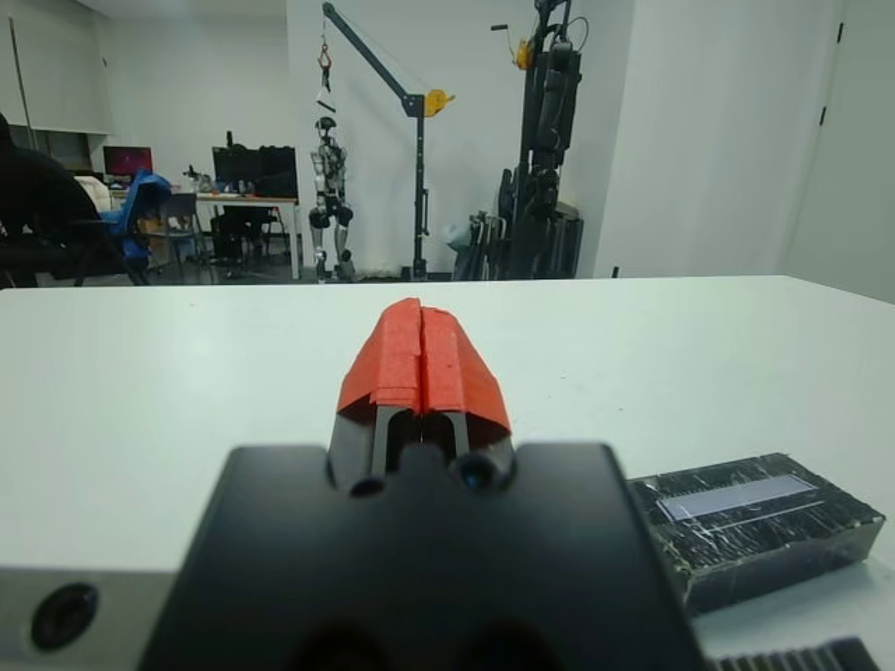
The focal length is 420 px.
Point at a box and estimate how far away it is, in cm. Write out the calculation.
Position in the image: (750, 527)
Opposite edges: (744, 461), (784, 586)
Size in pixels = √((784 - 744)² + (586 - 461)²) = 131 px
True size ≈ 5.9 cm
Depth = focal length × true size / size in pixels = 420 × 5.9 / 131 = 18.9 cm
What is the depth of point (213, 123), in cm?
326.5
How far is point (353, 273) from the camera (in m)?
2.748
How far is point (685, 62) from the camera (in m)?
2.170
